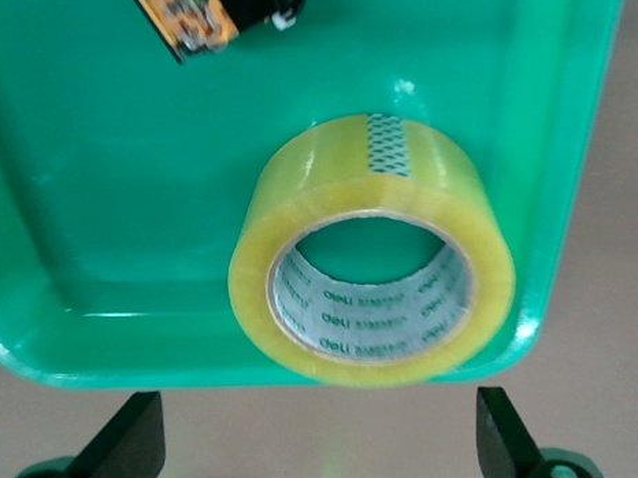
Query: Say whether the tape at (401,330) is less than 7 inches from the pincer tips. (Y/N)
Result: Y
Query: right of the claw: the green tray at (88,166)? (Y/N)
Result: N
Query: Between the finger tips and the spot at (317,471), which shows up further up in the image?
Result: In the image, the finger tips appear further up.
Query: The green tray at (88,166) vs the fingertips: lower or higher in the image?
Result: In the image, the green tray at (88,166) appears higher than the fingertips.
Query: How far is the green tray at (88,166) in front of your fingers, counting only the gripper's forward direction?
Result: Around 71 millimetres to go.
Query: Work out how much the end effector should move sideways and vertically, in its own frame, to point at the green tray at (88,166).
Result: Shift 106 millimetres left and 70 millimetres up.
